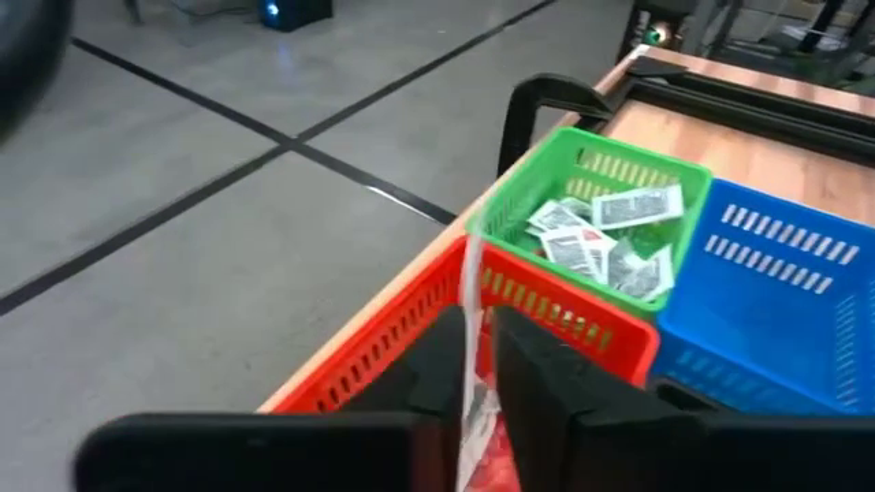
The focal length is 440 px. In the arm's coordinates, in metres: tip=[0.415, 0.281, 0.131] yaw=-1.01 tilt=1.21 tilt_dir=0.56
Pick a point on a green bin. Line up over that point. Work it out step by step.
Green bin: pixel (600, 234)
Going straight down, the gripper lands: below the picture
Gap right in the picture ≈ 0.103 m
Gap up in the picture ≈ 0.176 m
Picture right, in the arm's axes = (cos(yaw), sin(yaw)) = (cos(-1.01), sin(-1.01)) = (0.532, -0.847)
Picture up, in the arm's axes = (-sin(yaw), cos(yaw)) = (0.847, 0.532)
Move = gap right × picture right + gap up × picture up = 0.103 × (0.532, -0.847) + 0.176 × (0.847, 0.532) = (0.204, 0.006) m
Goal = tip + move = (0.415, 0.281) + (0.204, 0.006) = (0.619, 0.287) m
Length of the move = √(0.204² + 0.006²) = 0.204 m
Lined up before the move (within 0.02 m)? 0.204 ≥ 0.02, so no
